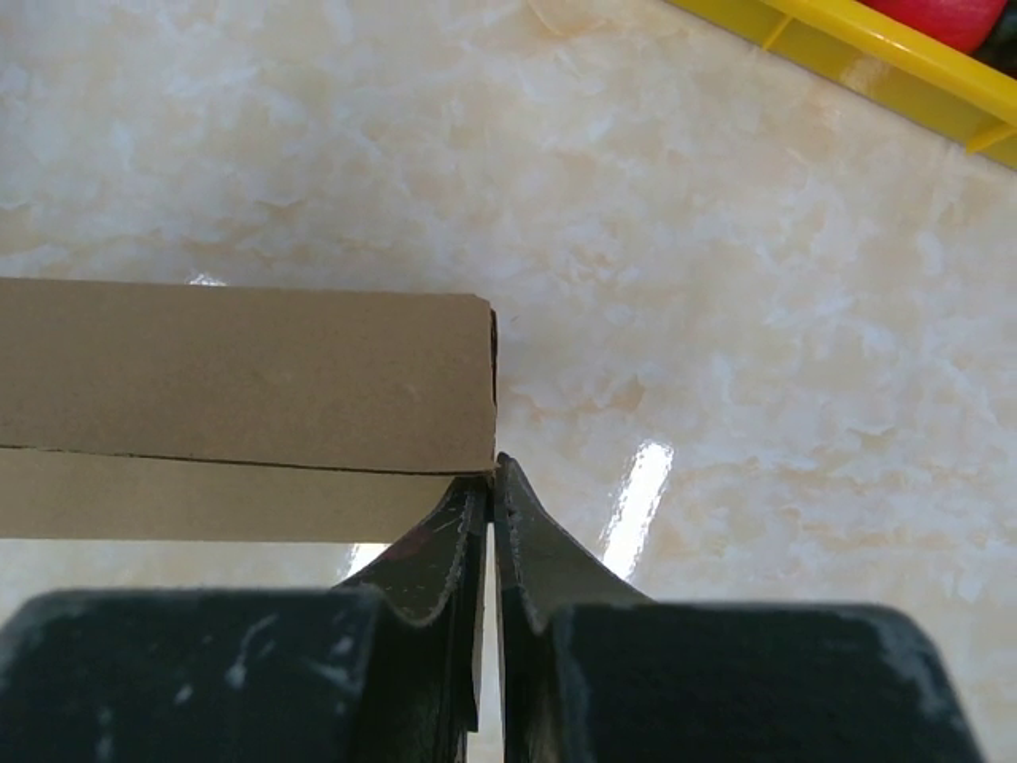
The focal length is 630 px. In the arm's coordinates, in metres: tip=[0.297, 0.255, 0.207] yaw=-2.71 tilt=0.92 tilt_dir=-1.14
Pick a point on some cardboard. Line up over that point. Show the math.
Cardboard: at (170, 412)
Going straight down, the gripper lands at: (493, 439)
Error right in the image ≈ -0.070 m
Error up in the image ≈ 0.013 m
Image right, in the arm's axes = (cos(yaw), sin(yaw)) = (cos(-2.71), sin(-2.71)) = (-0.908, -0.418)
Image up, in the arm's axes = (-sin(yaw), cos(yaw)) = (0.418, -0.908)
Move = error right * image right + error up * image up = -0.070 * (-0.908, -0.418) + 0.013 * (0.418, -0.908) = (0.069, 0.017) m
New position = tip + move = (0.297, 0.255) + (0.069, 0.017) = (0.366, 0.272) m
Distance to move = sqrt(0.069^2 + 0.017^2) = 0.071 m
Lined up to begin with (within 0.02 m)? 0.071 >= 0.02, so no
